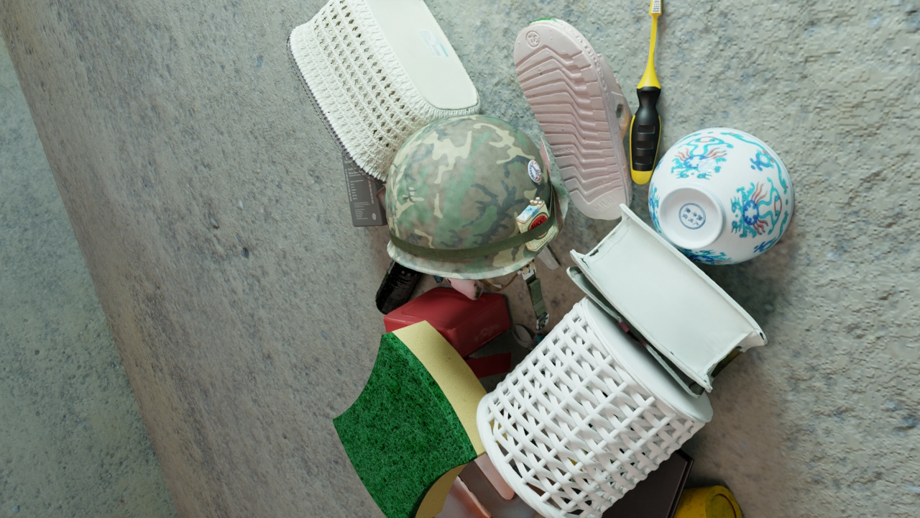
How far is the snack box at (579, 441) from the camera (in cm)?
88.9
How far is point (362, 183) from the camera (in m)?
0.988
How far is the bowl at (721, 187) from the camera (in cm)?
66.0
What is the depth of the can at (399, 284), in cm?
106.5
